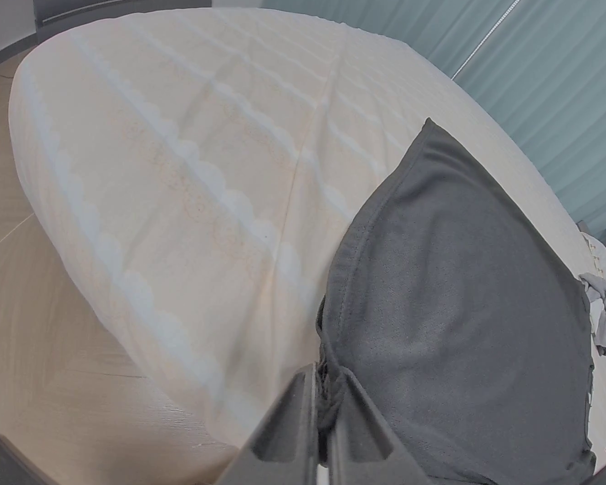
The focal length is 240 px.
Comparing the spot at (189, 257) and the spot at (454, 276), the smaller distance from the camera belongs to the spot at (189, 257).
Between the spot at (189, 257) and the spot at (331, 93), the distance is 26 centimeters.
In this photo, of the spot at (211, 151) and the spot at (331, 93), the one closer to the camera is the spot at (211, 151).
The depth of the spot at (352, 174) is 20 centimeters.
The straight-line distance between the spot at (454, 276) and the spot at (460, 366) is 7 centimeters.
